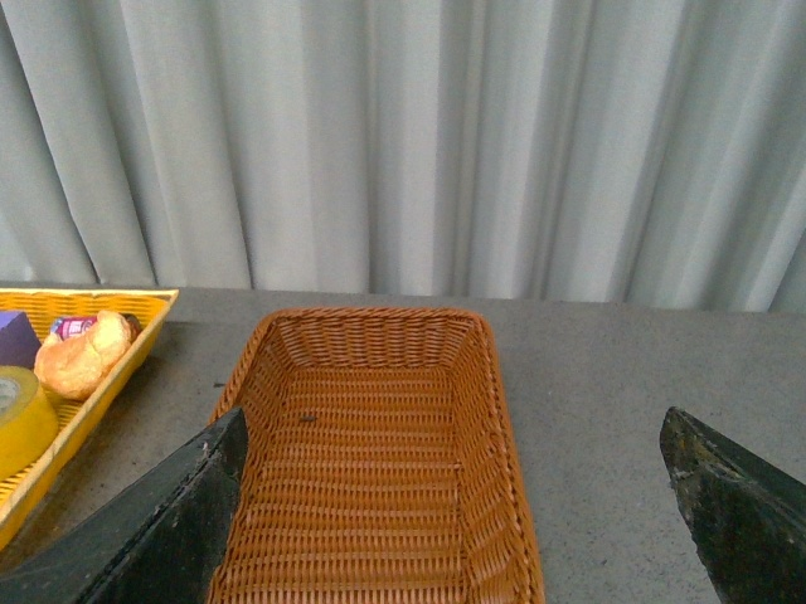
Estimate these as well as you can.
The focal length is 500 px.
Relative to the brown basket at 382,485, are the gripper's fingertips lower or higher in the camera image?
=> higher
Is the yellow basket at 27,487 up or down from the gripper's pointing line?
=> down
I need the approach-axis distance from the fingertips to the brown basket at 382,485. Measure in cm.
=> ~21.2cm
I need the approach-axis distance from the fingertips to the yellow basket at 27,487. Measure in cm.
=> ~17.0cm
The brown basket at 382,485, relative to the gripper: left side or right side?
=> left
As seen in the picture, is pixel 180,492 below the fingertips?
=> yes
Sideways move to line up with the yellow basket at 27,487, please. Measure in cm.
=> left by 28.2cm
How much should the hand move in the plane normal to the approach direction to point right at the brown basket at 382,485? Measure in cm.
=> left by 2.7cm, then down by 26.8cm
